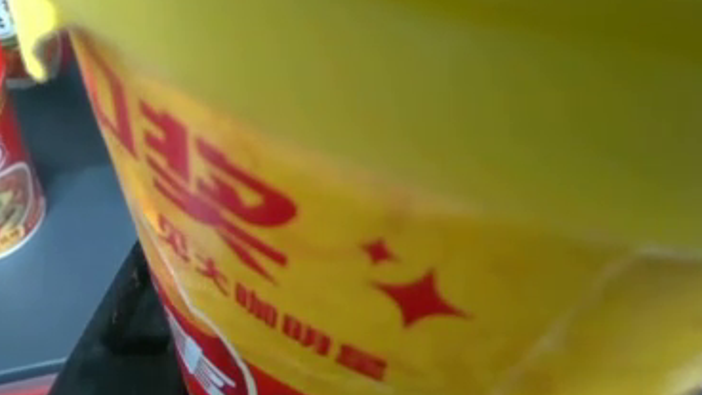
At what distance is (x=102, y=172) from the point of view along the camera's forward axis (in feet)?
1.207

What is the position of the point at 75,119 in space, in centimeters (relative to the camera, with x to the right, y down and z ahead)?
(-17.7, -5.1, 39.1)

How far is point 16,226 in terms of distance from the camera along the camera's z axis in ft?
1.045

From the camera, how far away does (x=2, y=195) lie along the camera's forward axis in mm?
294

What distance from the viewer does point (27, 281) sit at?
320 millimetres

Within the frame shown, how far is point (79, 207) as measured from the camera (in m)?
0.351

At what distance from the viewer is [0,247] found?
1.048 ft

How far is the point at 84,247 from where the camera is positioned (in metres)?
0.336

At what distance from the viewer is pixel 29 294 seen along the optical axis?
0.315m

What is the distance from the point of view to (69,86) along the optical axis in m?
0.406
